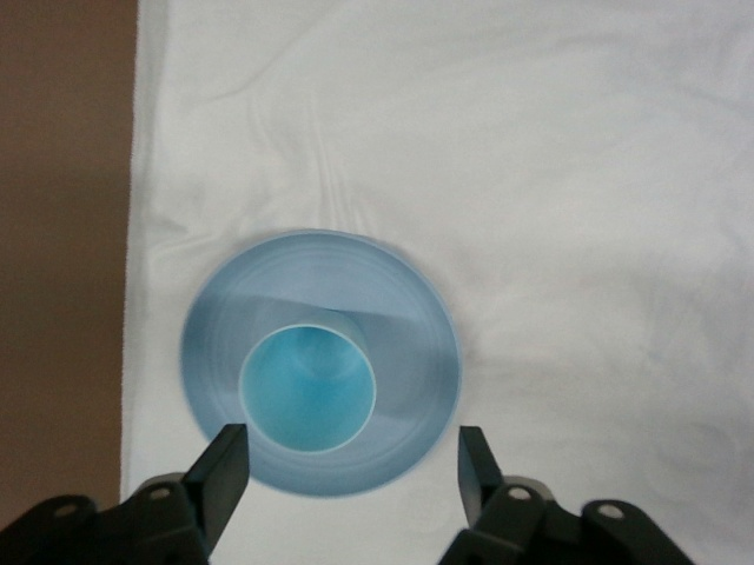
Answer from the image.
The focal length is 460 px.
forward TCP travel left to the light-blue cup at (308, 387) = 147 millimeters
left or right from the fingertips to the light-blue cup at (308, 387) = left
